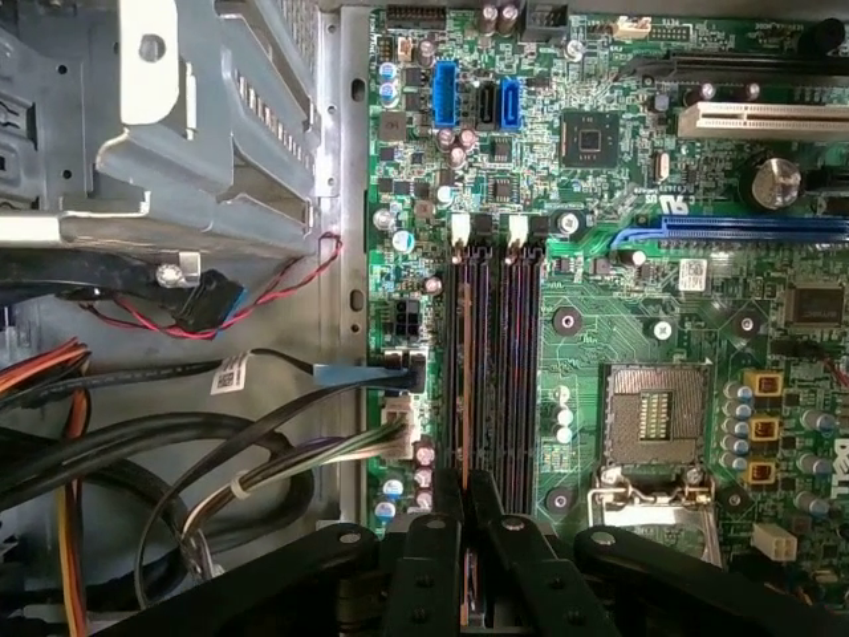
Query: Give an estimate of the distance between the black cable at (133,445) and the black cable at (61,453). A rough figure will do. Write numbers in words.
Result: two centimetres
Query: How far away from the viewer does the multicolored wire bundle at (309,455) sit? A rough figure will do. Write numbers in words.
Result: sixteen centimetres
